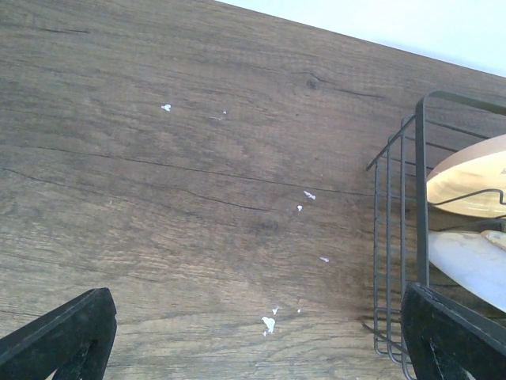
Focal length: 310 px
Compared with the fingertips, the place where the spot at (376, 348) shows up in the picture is lower.
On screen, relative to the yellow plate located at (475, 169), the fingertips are lower.
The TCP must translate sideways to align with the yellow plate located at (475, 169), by 18.4 cm to the right.
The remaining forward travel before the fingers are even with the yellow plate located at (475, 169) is 17.1 cm.
